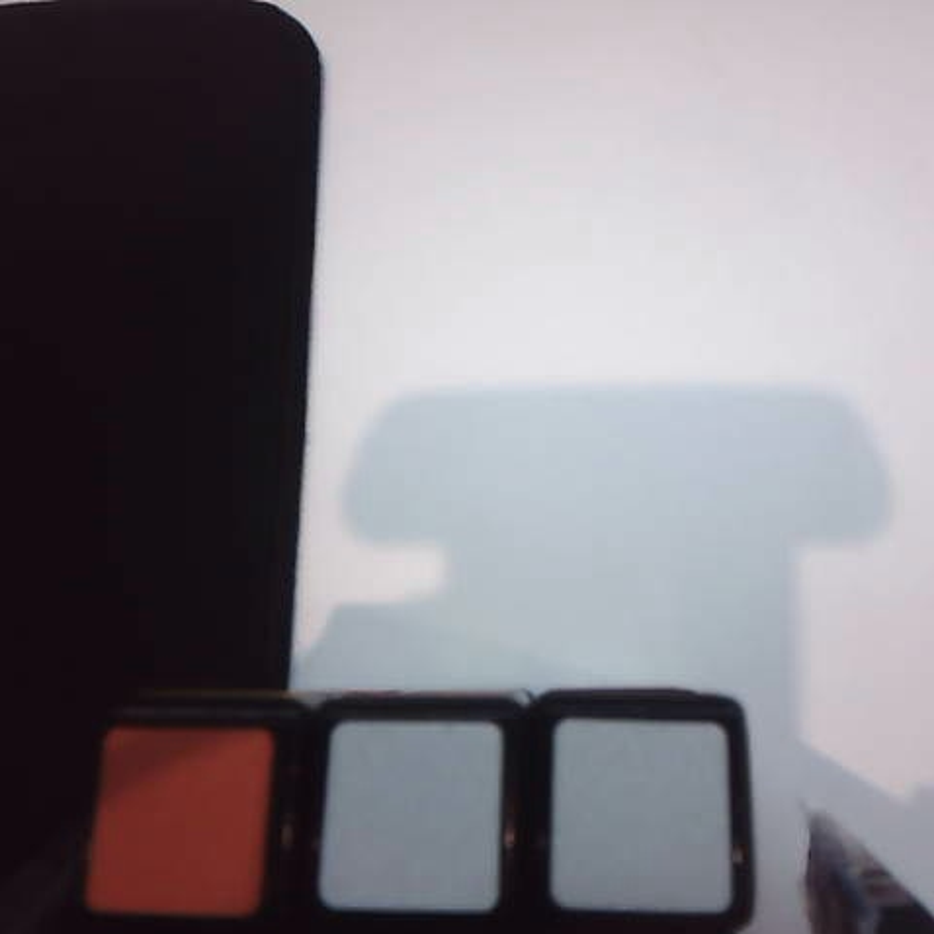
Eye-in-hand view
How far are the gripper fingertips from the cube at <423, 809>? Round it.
2 cm.

